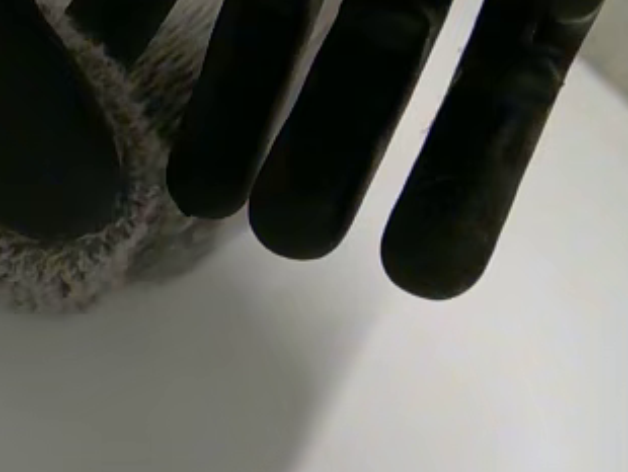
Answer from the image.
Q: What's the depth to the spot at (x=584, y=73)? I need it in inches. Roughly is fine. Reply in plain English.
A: The spot at (x=584, y=73) is at a depth of 24 inches.
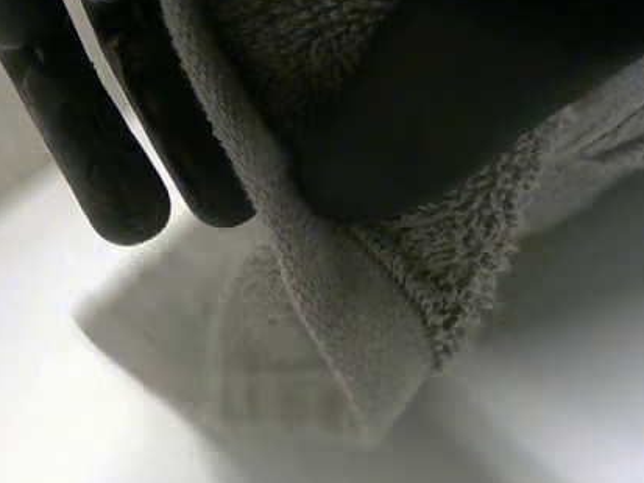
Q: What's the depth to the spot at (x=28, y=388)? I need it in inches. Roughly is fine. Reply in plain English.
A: The spot at (x=28, y=388) is at a depth of 15 inches.
